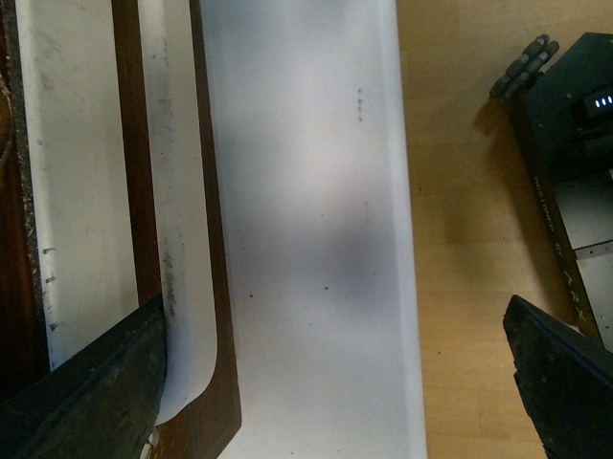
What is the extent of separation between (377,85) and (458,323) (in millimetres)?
844

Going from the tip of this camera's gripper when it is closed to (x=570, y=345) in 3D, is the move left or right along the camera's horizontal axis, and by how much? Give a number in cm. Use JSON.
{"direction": "right", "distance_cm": 4.3}

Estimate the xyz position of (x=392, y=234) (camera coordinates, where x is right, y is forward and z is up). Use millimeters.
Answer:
(53, 237, 0)

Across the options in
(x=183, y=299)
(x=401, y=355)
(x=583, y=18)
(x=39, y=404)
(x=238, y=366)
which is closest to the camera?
(x=39, y=404)

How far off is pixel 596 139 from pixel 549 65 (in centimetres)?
24.6

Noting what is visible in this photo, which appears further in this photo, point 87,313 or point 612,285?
point 612,285

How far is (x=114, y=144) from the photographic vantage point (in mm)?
108

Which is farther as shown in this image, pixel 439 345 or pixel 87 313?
pixel 439 345

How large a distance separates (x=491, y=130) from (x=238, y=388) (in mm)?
873

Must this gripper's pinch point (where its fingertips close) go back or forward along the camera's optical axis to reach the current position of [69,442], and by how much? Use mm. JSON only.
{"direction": "back", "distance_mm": 40}

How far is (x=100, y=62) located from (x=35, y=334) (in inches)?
2.87

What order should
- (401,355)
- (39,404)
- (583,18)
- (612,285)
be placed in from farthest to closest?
(583,18)
(612,285)
(401,355)
(39,404)

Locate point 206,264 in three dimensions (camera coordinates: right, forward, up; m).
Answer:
(-0.026, 0.099, -0.008)

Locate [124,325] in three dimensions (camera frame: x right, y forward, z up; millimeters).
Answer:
(-39, 81, -19)

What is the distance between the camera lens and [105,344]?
0.076 metres

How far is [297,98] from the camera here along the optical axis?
24.8cm

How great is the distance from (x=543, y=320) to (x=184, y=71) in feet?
0.350

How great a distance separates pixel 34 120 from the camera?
0.089 m

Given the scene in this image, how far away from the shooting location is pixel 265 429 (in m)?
0.269

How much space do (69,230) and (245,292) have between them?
0.578 ft

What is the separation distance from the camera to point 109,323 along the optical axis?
0.103m

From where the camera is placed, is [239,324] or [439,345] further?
[439,345]

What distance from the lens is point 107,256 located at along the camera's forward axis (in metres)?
0.105

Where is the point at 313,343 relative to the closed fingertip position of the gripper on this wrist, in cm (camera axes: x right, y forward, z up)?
(-0.6, 15.3, -5.4)

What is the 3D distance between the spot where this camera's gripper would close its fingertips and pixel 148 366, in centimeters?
5.0

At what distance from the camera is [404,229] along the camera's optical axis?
0.235 m

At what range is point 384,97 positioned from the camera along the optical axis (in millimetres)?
234
